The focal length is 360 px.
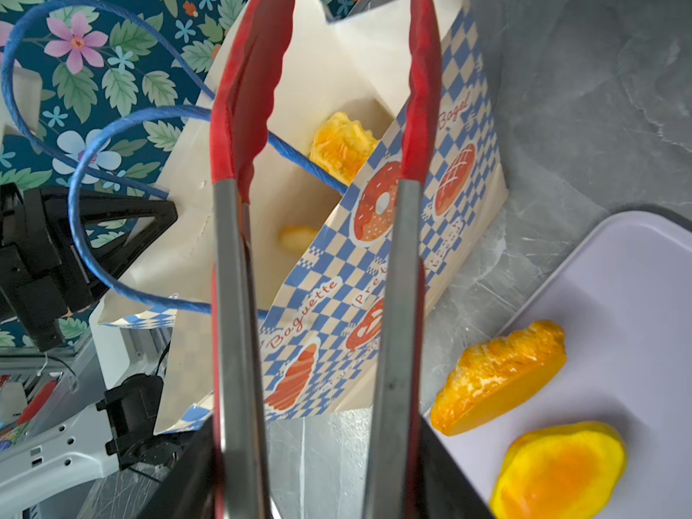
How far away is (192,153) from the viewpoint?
25.5cm

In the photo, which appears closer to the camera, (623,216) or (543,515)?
(543,515)

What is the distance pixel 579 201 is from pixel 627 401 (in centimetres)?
17.1

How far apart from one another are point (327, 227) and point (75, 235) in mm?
132

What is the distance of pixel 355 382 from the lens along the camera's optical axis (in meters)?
0.366

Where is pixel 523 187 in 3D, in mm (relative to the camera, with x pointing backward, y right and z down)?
(-404, 187, -74)

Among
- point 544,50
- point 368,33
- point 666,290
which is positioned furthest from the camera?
point 544,50

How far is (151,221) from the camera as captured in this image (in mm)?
250

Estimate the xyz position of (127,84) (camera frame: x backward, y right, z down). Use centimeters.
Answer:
(-46.8, -31.1, -23.4)

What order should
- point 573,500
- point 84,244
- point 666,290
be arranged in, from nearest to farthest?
point 84,244
point 573,500
point 666,290

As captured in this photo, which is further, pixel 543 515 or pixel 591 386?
pixel 591 386

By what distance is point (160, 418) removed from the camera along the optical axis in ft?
0.672

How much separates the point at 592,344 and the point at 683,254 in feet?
0.335

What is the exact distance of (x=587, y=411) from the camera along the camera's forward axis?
1.150 ft

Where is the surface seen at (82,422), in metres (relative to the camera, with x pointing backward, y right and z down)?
(-0.386, -0.291, 0.166)

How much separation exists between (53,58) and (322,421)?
536 millimetres

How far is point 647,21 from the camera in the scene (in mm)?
379

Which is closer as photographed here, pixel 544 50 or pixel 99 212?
pixel 99 212

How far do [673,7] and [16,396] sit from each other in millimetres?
1221

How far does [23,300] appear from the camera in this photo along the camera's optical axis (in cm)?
18.4

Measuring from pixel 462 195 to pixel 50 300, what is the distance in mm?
279

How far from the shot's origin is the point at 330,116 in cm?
35.1

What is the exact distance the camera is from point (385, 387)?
71mm
